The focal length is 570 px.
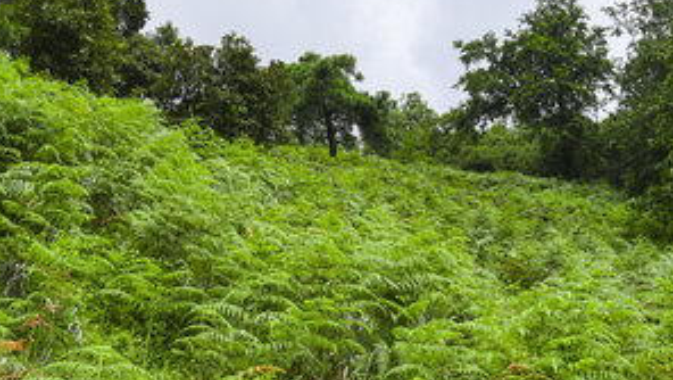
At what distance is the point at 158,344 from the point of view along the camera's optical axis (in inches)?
199

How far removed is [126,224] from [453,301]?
3710 mm

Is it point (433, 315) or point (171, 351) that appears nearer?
point (171, 351)

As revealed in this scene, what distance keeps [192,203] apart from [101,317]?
1716 mm

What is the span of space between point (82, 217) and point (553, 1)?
2812cm

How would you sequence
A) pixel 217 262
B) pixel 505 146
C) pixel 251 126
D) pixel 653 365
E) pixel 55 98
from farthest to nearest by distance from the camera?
1. pixel 505 146
2. pixel 251 126
3. pixel 55 98
4. pixel 217 262
5. pixel 653 365

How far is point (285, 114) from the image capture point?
19.6 meters

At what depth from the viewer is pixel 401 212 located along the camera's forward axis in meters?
12.7

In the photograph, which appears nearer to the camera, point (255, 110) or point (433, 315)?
point (433, 315)

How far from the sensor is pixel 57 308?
4817mm

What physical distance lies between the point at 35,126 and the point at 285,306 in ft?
15.4

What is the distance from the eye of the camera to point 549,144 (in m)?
26.0

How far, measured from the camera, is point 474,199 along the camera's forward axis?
1576 cm

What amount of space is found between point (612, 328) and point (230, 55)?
1559 cm

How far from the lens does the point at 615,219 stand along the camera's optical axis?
590 inches

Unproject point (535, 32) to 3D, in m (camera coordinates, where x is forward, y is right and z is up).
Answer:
(27.07, 10.03, 7.87)

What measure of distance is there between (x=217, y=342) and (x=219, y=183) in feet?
16.1

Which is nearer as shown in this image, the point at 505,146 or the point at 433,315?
the point at 433,315

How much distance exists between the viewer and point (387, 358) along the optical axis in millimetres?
4834

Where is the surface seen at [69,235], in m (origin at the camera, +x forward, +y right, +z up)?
(5.90, -2.52, -0.41)

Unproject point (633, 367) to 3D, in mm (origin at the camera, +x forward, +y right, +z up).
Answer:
(3815, 2044, -1206)

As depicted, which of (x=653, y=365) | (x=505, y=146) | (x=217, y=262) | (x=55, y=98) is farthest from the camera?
(x=505, y=146)

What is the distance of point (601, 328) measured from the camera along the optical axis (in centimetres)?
421
